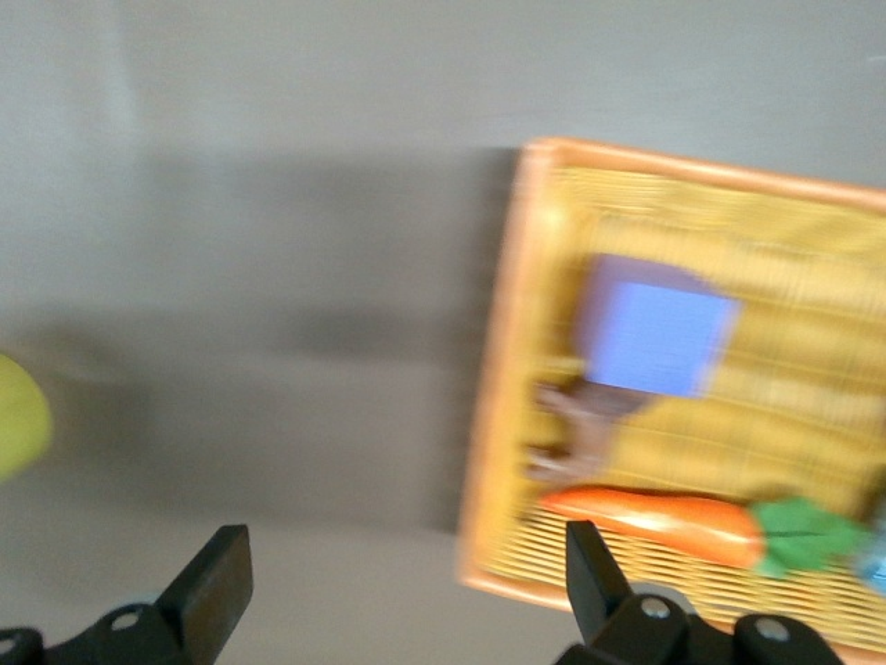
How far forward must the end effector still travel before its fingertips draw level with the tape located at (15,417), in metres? Approx. 0.233 m
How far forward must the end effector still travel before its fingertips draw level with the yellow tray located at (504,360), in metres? Approx. 0.141 m
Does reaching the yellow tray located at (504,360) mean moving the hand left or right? Right
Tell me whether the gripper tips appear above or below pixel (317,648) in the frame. Above
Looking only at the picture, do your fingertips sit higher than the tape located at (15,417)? No
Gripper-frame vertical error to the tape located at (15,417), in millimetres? Down by 29 mm
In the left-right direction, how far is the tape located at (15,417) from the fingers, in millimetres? Left by 308 mm
